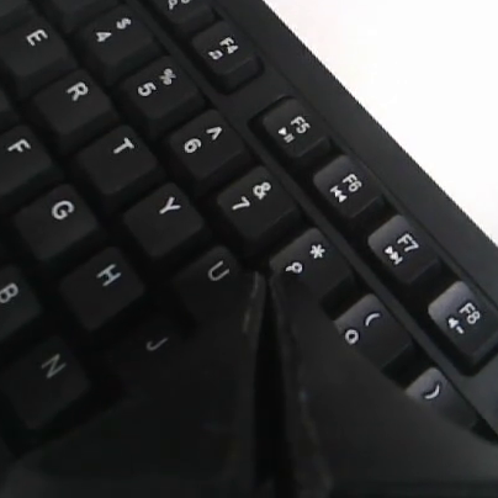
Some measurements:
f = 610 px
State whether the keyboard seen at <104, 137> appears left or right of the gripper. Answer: Left
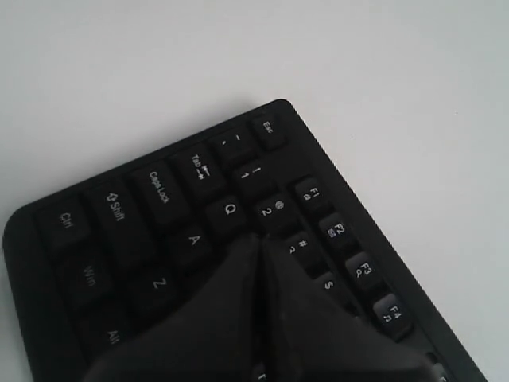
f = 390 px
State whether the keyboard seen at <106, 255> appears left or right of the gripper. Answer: Left
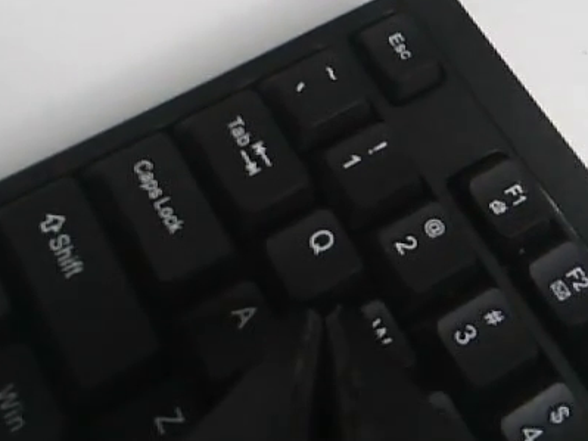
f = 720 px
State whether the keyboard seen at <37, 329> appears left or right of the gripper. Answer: Left
